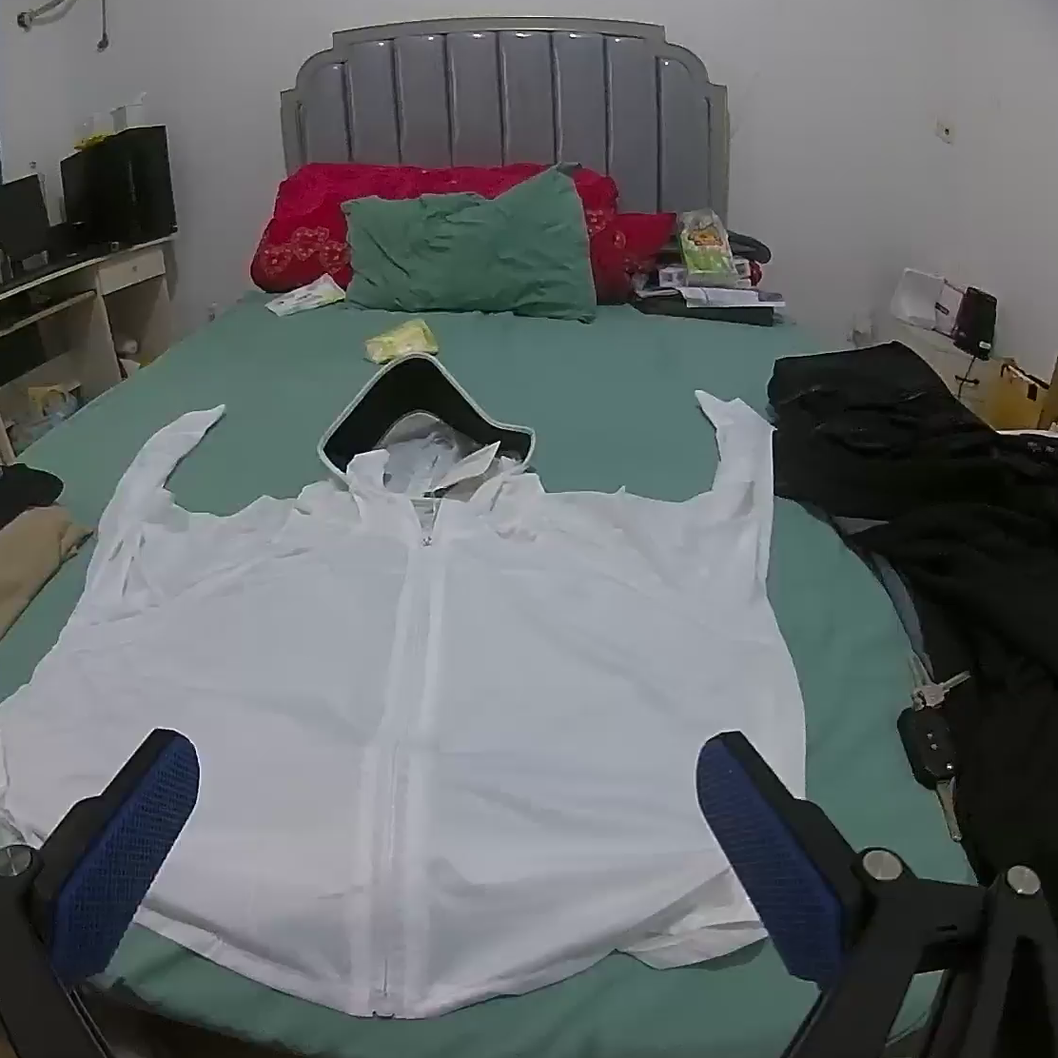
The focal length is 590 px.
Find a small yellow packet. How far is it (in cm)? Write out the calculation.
Location: (404, 339)
Edges: (365, 348), (434, 335)
Apparent size = √((434 - 365)² + (348 - 335)²) = 70 px
Actual size ≈ 11.8 cm
Distance from the camera = focal length × actual size / apparent size = 590 × 11.8 / 70 = 99.5 cm
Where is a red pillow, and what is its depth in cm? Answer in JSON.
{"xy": [314, 218], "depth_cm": 136.5}
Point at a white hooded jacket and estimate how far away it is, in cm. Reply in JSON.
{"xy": [420, 646], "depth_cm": 40.8}
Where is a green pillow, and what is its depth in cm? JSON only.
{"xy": [469, 253], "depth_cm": 114.6}
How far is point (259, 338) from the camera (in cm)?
114.6
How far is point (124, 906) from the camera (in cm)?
7.0
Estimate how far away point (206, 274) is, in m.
1.87
